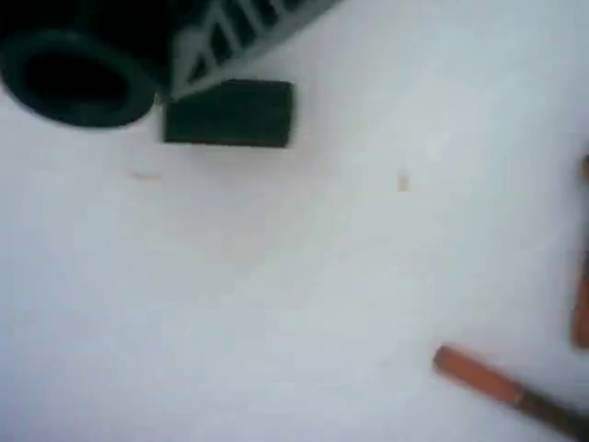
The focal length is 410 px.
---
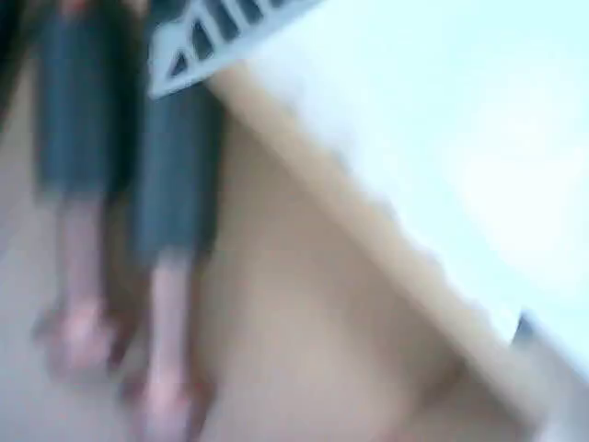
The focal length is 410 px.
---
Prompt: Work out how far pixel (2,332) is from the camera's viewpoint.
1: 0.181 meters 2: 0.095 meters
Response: 1: 0.181 meters

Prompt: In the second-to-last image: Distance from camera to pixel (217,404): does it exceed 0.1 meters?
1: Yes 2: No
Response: 1: Yes

